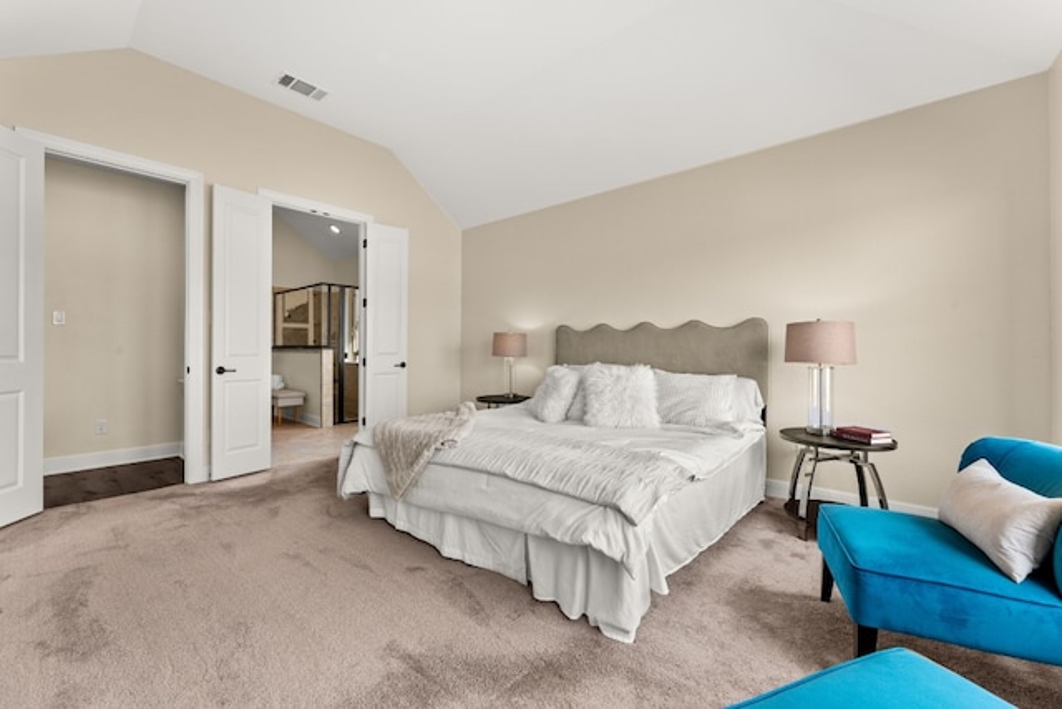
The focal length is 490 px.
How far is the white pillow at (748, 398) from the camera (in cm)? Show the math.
Endpoints: (749, 378), (749, 422)
Real size ≈ 31.9 cm
Apparent size = 422 - 378 = 44 px
Distance = focal length · real size / apparent size = 490 · 31.9 / 44 = 355.2 cm
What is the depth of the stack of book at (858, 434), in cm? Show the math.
Endpoints: (830, 430), (894, 439)
Real size ≈ 36.3 cm
Apparent size = √((894 - 830)² + (439 - 430)²) = 65 px
Distance = focal length · real size / apparent size = 490 · 36.3 / 65 = 273.6 cm
